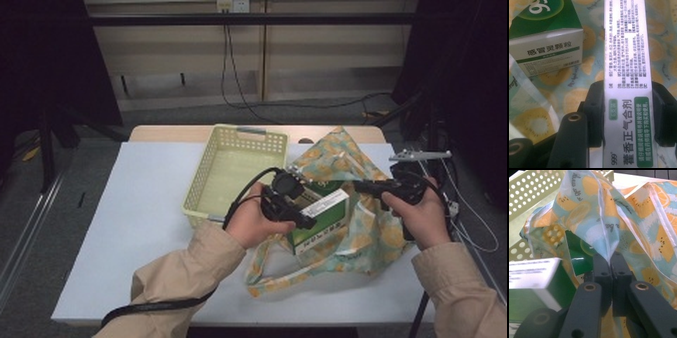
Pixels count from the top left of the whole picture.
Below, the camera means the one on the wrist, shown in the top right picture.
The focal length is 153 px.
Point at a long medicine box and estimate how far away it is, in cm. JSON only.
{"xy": [626, 70], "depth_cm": 8.5}
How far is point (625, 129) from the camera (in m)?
0.07
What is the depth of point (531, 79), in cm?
20.2
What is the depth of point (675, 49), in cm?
27.8
